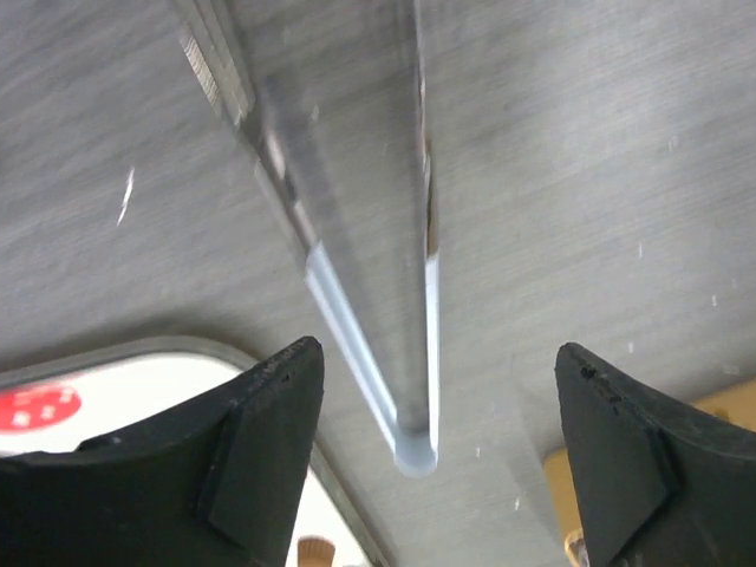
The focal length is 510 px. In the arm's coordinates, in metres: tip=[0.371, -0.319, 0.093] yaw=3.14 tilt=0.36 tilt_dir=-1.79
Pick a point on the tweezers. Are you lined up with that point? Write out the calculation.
Tweezers: at (212, 41)
Spot straight below the gripper: (425, 236)
Offset right in the picture ≈ -0.071 m
Offset up in the picture ≈ 0.076 m
Picture right, in the arm's axes = (cos(yaw), sin(yaw)) = (cos(3.14), sin(3.14)) = (-1.000, 0.002)
Picture up, in the arm's axes = (-sin(yaw), cos(yaw)) = (-0.002, -1.000)
Move = offset right · picture right + offset up · picture up = -0.071 · (-1.000, 0.002) + 0.076 · (-0.002, -1.000) = (0.071, -0.076) m
New position = tip + move = (0.371, -0.319) + (0.071, -0.076) = (0.442, -0.395) m
Length of the move = √(0.071² + (-0.076)²) = 0.104 m
Lined up (within 0.02 m)? 0.104 ≥ 0.02, so no
